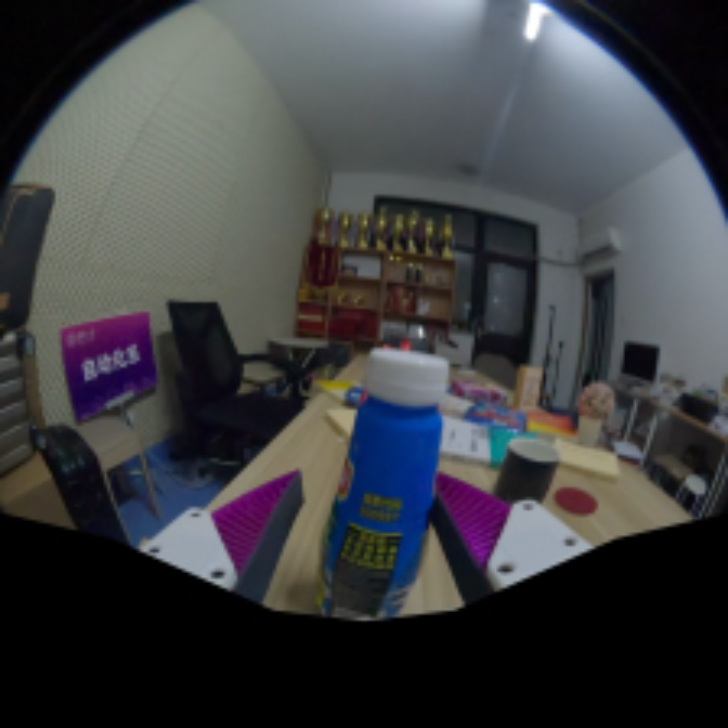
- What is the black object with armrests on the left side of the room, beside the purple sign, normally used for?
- Sitting on
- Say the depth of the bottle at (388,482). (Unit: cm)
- 10 centimeters
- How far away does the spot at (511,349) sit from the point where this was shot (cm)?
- 356 centimeters
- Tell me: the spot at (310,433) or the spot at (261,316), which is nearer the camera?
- the spot at (310,433)
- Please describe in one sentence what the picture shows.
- A fisheye view shows a gripper with purple ridged fingers around a blue bottle with a white cap, above a cluttered wooden table in a room with office chairs and a shelf topped with golden trophies.
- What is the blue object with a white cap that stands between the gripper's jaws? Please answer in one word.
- Bottle
